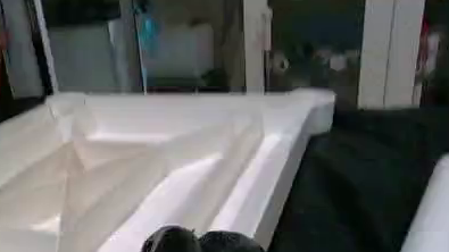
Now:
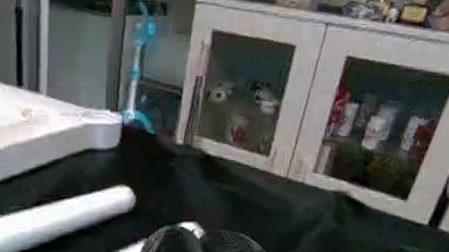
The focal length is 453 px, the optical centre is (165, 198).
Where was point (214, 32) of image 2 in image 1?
[269, 0]
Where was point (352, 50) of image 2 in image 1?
out of view
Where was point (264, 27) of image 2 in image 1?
out of view
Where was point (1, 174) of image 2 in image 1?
[289, 178]
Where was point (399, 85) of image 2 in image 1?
out of view
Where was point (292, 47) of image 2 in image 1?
out of view
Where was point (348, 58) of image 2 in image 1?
out of view
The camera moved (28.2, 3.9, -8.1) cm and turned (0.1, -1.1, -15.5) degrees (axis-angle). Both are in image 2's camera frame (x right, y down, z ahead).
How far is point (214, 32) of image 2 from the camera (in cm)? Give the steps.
Match in image 1: (269, 0)
Lens distortion: small
Without the rotation = (269, 0) rotated by (-0.1, 1.1, 15.5) degrees = (327, 36)
Disparity in x = 327 - 214 = 113 px
Pixels from centre = 327 - 165 = 162 px
Depth = (focal length * move right - pixels from centre * move ahead) / disparity = (453 * 28.2 - 162 * (-8.1)) / 113 = (12774.6 - (-1312.2)) / 113 = 14086.8 / 113 = 124.7 cm
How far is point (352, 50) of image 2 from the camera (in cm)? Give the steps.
Match in image 1: out of view, so can't triangulate
Estimated depth ~ 106.9 cm
